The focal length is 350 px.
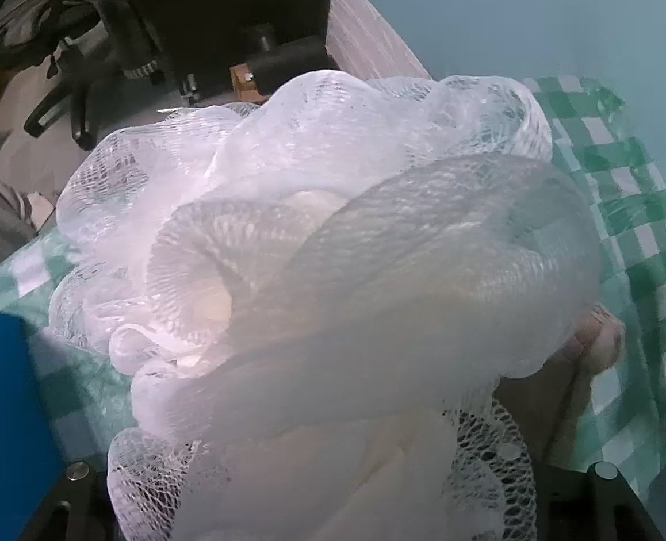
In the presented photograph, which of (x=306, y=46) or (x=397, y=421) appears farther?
(x=306, y=46)

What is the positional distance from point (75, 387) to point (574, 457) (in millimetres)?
353

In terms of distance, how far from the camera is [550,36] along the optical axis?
0.31 meters

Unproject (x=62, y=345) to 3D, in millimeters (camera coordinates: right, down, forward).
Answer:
(-179, 46, 178)

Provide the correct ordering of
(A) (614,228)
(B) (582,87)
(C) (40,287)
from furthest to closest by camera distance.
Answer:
(B) (582,87) → (A) (614,228) → (C) (40,287)

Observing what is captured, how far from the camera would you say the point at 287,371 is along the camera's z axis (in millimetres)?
69

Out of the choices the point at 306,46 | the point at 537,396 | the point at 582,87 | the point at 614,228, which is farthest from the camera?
the point at 306,46

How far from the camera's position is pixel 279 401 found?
6.8 cm

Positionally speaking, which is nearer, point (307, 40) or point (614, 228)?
point (614, 228)

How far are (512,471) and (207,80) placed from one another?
1.19 m

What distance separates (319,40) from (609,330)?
1.01m

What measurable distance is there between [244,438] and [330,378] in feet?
0.08

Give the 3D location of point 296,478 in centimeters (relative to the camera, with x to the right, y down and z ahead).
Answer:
(-0.7, 4.1, 6.1)

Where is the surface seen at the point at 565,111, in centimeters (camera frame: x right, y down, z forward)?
(21.3, -15.1, 25.1)

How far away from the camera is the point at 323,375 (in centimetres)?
6.8

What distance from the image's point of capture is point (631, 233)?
9.12 inches

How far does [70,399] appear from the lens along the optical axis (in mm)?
171

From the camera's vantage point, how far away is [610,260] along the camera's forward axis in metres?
0.22

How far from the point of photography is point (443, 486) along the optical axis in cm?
5.9

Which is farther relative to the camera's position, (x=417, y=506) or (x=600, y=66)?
(x=600, y=66)

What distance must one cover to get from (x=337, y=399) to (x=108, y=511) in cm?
6.5

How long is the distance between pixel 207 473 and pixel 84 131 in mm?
1265

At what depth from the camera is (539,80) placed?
0.26 meters
